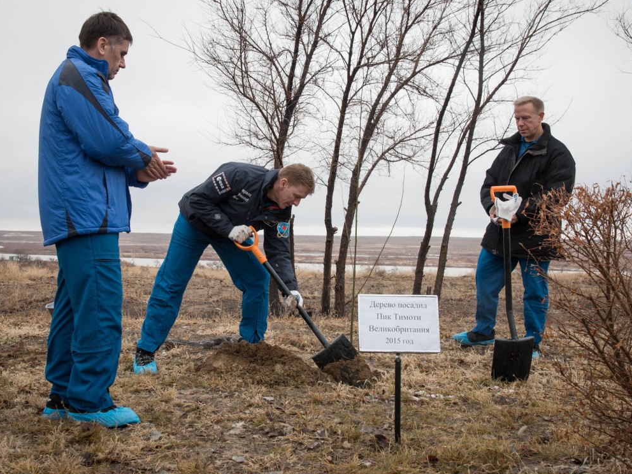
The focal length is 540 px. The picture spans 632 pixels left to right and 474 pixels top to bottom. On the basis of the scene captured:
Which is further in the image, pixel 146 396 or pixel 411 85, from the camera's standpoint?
pixel 411 85

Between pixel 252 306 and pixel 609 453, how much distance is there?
111 inches

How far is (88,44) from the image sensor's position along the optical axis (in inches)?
117

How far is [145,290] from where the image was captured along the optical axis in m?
11.6

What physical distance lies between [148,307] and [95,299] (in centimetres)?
136

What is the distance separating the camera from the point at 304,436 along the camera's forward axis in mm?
3022

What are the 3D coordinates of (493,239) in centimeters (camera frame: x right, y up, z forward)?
(164, -2, 495)

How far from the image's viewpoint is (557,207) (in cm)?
252

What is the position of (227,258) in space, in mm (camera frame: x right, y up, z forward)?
(-742, -184, 4466)

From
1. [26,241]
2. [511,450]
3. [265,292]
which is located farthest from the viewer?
[26,241]

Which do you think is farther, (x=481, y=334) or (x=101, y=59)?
(x=481, y=334)

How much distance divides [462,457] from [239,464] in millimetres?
1130

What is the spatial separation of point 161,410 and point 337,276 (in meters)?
5.47

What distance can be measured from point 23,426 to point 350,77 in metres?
6.36

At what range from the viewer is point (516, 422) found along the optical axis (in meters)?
3.33

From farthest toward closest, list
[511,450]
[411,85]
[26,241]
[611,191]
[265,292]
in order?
[26,241]
[411,85]
[265,292]
[511,450]
[611,191]

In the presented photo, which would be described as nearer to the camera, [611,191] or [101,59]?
[611,191]

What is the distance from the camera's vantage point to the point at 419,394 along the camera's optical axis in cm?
389

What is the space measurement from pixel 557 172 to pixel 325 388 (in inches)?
108

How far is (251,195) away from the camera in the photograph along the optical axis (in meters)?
4.30

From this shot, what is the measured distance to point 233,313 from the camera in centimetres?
892

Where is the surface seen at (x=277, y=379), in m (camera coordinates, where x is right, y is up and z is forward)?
(-0.28, -1.05, 3.94)

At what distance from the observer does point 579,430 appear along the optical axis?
112 inches
